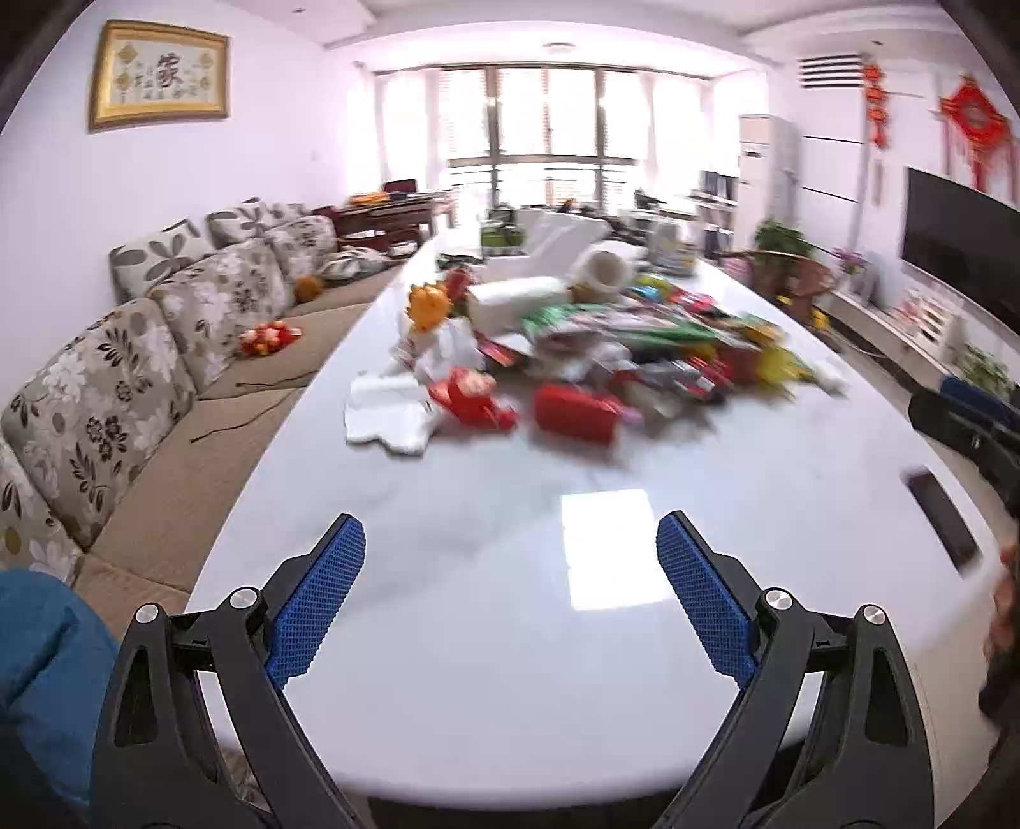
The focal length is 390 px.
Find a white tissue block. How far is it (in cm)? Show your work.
Location: (497, 306)
Edge pixels: (468, 313), (569, 296)
Apparent size = √((569 − 468)² + (313 − 296)²) = 102 px
Physical size ≈ 11.9 cm
Distance from the camera = focal length × physical size / apparent size = 390 × 11.9 / 102 = 45.5 cm
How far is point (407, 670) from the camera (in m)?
0.185
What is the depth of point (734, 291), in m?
0.733
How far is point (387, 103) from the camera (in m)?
3.245
